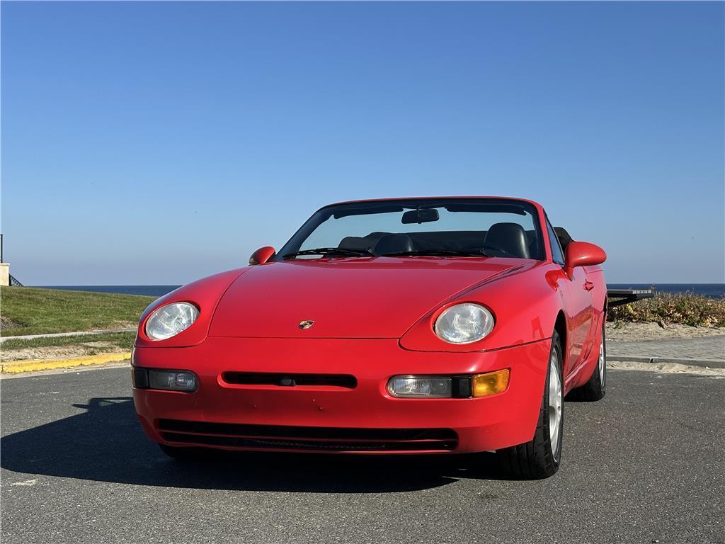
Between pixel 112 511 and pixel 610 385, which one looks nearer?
pixel 112 511

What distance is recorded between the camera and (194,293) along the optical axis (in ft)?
12.8

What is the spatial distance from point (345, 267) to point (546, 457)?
1.40m

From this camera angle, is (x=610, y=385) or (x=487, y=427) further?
(x=610, y=385)

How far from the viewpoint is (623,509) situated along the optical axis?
10.7ft

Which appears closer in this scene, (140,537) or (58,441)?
(140,537)

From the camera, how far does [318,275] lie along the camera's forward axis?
4059mm

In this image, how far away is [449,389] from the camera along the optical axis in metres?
3.19

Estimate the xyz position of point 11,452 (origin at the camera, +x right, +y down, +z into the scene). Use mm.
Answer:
(-1968, 1015, 4469)

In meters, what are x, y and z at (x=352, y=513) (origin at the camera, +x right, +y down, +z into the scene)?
(-0.04, 0.97, 3.20)

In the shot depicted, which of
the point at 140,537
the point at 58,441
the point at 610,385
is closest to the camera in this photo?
the point at 140,537

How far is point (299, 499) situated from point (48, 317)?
14.4 m

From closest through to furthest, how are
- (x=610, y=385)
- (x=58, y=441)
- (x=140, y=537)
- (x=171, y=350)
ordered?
(x=140, y=537), (x=171, y=350), (x=58, y=441), (x=610, y=385)

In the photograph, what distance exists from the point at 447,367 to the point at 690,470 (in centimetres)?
162

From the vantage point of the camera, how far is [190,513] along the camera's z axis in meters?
3.23

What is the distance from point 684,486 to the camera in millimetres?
3637

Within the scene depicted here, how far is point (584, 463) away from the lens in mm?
4125

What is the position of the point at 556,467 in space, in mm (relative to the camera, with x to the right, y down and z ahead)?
(945, 952, 3873)

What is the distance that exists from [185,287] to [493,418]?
5.60 feet

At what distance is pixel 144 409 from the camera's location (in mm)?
3588

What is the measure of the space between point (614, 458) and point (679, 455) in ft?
1.28

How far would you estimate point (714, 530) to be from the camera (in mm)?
2984

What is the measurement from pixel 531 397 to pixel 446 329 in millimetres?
478
